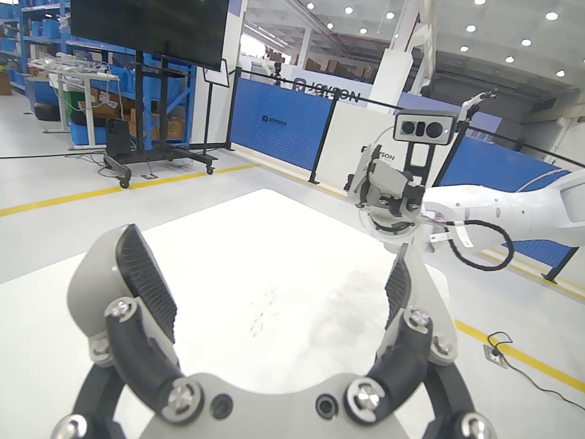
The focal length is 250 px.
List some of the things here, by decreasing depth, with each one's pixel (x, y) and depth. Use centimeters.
blue storage bin: [36, 26]; 341.7 cm
blue barrier panel: [287, 125]; 340.1 cm
blue storage bin: [51, 27]; 327.2 cm
blue storage bin: [37, 90]; 309.4 cm
white barrier panel: [352, 128]; 304.3 cm
cardboard box: [176, 127]; 293.3 cm
cardboard box: [128, 104]; 278.9 cm
cardboard box: [104, 111]; 259.4 cm
blue barrier panel: [475, 162]; 257.5 cm
blue storage bin: [78, 133]; 254.6 cm
black rolling tv stand: [118, 155]; 221.4 cm
black speaker: [118, 140]; 218.9 cm

